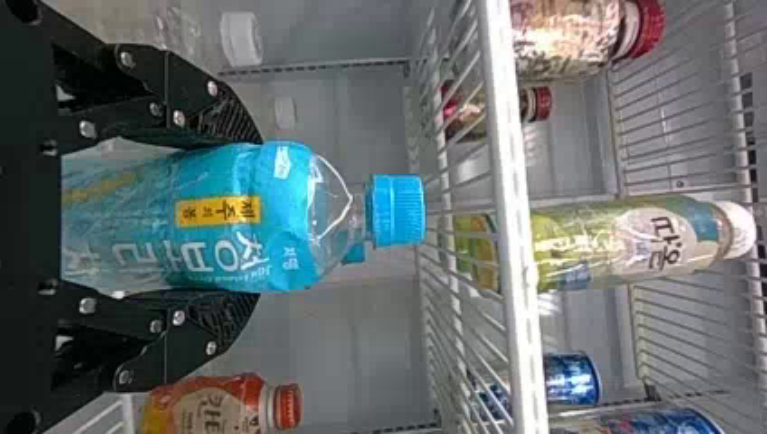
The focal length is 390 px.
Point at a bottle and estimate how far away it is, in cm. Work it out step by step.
Position in the image: (236, 217)
Edge pixels: (243, 145), (243, 290)
Span in the image = 290 - 145 = 145 px
True span ≈ 5.8 cm
Distance from the camera = focal length · true span / span in the image = 390 · 5.8 / 145 = 15.6 cm
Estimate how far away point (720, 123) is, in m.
0.391
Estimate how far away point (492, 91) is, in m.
0.181
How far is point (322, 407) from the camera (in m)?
0.509
